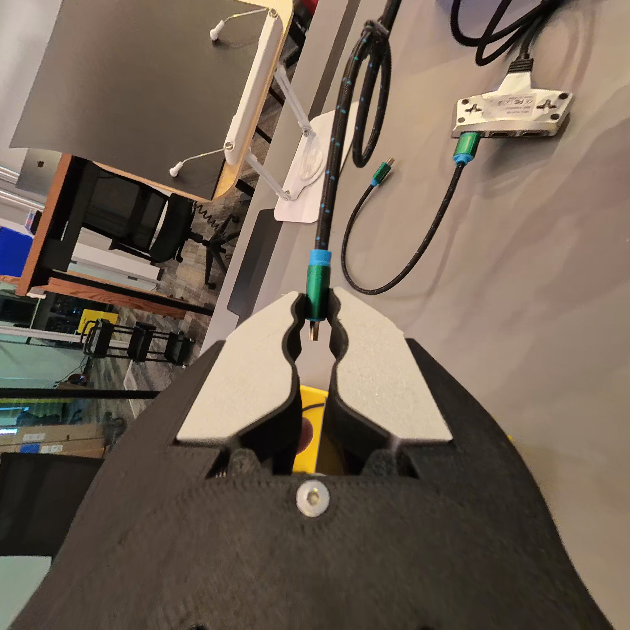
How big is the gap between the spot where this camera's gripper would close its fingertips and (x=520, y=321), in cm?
21.2

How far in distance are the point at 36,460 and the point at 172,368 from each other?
6.592ft

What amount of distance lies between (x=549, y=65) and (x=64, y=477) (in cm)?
132.5

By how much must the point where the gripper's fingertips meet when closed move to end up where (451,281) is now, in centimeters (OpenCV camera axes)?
(15.0, -2.7, 14.9)

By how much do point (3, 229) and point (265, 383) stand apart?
1723 mm

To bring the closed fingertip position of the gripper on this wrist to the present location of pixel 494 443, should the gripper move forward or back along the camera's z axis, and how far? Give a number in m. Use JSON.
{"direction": "back", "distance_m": 0.081}

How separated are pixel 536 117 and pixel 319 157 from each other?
0.344 m

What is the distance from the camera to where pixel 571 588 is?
0.042 metres

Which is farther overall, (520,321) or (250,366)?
(520,321)

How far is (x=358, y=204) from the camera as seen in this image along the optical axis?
1.328ft

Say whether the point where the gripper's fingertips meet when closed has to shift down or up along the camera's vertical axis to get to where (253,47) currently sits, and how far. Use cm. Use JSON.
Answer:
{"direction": "up", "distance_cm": 36.7}

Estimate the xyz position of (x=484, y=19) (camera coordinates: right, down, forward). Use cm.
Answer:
(21.6, -37.5, 33.6)

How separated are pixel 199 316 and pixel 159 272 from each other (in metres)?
1.779

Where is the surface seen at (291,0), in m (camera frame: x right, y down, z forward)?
(-0.034, -0.452, 0.380)

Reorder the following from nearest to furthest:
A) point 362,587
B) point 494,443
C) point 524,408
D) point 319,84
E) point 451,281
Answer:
point 362,587, point 494,443, point 524,408, point 451,281, point 319,84

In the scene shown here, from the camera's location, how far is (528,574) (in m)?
0.040

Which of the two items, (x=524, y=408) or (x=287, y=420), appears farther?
(x=524, y=408)

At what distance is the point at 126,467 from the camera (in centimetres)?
5.7

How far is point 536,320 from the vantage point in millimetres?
233

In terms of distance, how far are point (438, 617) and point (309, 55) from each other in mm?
911

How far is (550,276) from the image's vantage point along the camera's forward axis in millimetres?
233

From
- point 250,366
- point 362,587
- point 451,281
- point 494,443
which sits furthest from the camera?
point 451,281

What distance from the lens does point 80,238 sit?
10.302ft

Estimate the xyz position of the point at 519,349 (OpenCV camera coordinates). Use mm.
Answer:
(184, 31, 237)

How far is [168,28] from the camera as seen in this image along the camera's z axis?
15.06 inches

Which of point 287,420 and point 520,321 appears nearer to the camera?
point 287,420

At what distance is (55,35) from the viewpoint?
17.68 inches
